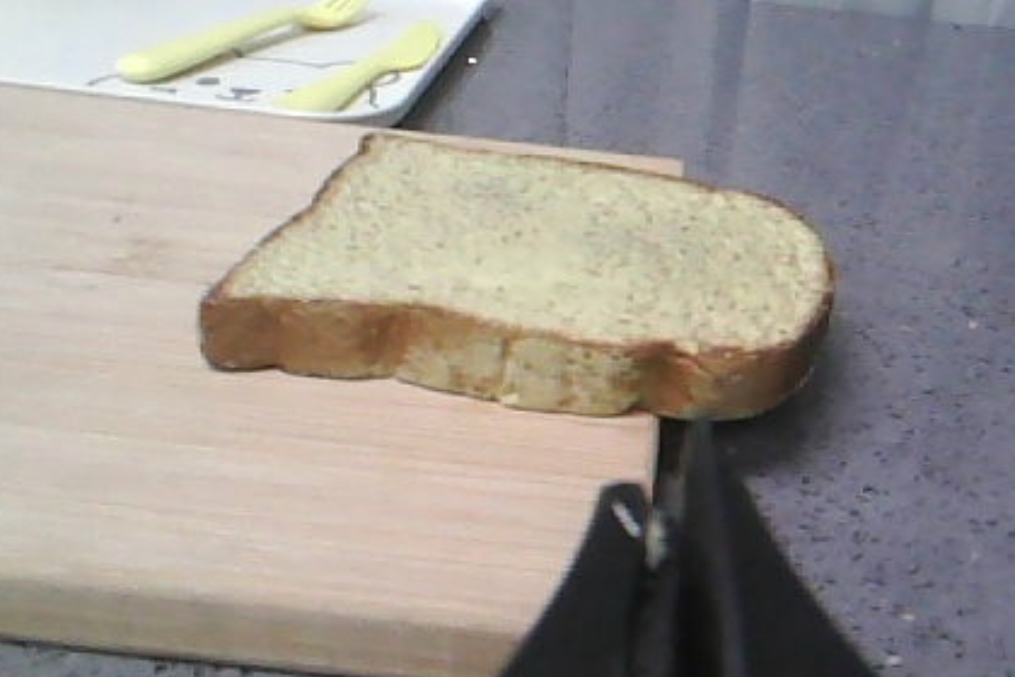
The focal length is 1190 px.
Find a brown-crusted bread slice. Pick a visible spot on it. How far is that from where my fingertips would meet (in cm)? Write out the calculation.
Where the fingertips would meet: at (682, 569), depth: about 11.7 cm
Brown-crusted bread slice: at (523, 281), depth: about 28.7 cm
Forward = object depth - fingertip depth = 28.7 - 11.7 = 17.0 cm
Right of the fingertips: about -3.4 cm
Down from the fingertips: about -2.3 cm
Straight-line distance = sqrt(forward^2 + right^2 + down^2) = sqrt(17.0^2 + (-3.4)^2 + (-2.3)^2) = 17.5 cm
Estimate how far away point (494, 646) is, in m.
0.208
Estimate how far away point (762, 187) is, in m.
0.457
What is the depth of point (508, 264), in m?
0.296
